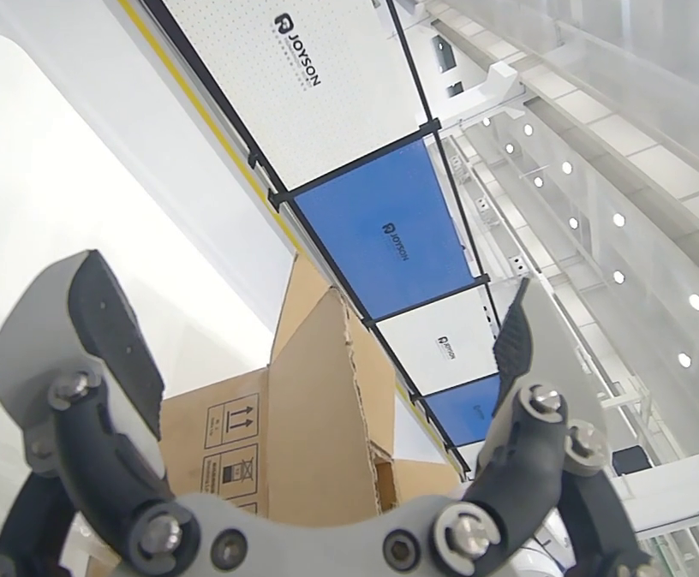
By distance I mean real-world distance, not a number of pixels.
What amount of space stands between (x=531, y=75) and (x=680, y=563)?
812.5 cm

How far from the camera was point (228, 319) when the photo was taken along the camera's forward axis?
0.588m

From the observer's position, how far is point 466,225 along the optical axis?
301.0 centimetres

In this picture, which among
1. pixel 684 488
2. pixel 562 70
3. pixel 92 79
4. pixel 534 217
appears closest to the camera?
pixel 92 79

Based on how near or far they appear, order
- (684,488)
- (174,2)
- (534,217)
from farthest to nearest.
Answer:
(534,217), (684,488), (174,2)

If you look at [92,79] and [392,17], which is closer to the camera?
[92,79]

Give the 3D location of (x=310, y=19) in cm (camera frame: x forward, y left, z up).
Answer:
(199.3, 19.6, 138.8)

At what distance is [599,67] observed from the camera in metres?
6.011

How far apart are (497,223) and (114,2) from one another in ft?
21.073

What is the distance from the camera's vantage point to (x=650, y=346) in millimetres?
6904

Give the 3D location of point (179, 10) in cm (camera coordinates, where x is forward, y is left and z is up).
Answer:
(190.2, 86.2, 141.7)

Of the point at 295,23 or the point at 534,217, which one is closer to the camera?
the point at 295,23

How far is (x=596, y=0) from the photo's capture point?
17.893ft

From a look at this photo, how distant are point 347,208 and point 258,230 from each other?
29.01 inches

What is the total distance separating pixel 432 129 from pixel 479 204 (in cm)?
489.0

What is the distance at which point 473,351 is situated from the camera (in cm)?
403.7

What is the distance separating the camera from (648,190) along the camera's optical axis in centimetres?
589.8

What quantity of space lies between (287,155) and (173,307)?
2.221 meters

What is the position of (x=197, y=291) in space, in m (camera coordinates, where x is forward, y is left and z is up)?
(0.543, 0.206, -0.004)

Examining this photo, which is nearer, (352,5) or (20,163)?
(20,163)

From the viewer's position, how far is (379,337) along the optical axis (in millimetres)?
3823

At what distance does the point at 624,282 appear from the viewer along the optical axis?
6953 millimetres

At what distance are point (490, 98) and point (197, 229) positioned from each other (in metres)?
6.417
